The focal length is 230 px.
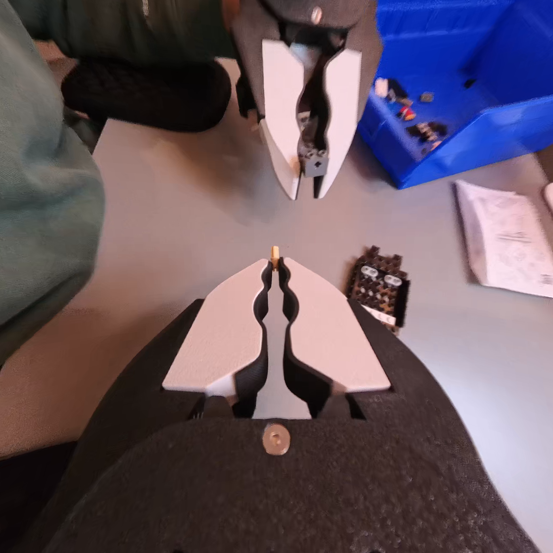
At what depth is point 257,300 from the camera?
0.314ft

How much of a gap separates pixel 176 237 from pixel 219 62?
28.4 cm

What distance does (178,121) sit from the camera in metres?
0.259

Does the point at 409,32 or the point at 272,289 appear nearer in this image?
the point at 272,289

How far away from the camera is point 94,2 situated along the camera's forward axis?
22.7 cm

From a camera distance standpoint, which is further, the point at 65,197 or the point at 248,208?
the point at 248,208

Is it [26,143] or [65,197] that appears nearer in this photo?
[26,143]

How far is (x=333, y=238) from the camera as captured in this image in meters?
0.240

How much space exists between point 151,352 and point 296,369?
0.046 meters

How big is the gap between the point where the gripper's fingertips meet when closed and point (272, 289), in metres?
0.071

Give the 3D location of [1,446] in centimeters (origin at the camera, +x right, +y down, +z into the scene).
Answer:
(-17.9, 11.0, 15.1)

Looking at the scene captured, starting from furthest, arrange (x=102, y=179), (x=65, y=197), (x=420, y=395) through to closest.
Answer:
(x=102, y=179)
(x=65, y=197)
(x=420, y=395)

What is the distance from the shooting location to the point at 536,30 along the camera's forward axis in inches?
12.18

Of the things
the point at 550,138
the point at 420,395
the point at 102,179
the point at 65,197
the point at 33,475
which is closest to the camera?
the point at 420,395

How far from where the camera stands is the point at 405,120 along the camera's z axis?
31.8 cm

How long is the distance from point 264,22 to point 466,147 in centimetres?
21.3

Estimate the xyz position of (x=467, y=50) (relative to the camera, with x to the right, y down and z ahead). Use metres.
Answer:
(0.294, -0.349, 0.359)

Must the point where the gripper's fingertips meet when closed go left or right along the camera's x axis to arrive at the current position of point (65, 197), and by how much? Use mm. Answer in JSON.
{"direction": "left", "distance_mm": 163}

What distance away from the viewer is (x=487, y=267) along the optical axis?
0.756 feet

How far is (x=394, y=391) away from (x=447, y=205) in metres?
0.296

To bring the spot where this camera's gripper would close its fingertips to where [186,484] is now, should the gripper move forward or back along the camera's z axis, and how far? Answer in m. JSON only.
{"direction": "back", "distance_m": 0.101}

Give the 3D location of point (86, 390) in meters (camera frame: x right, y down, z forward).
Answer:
(-0.137, 0.082, 0.167)

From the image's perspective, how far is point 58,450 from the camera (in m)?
0.147

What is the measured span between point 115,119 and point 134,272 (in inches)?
7.60

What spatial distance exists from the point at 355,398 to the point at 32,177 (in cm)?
22.7

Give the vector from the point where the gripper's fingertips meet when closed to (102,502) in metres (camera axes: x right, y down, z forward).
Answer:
(-0.031, 0.048, -0.103)

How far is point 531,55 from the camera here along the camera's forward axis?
0.319 metres
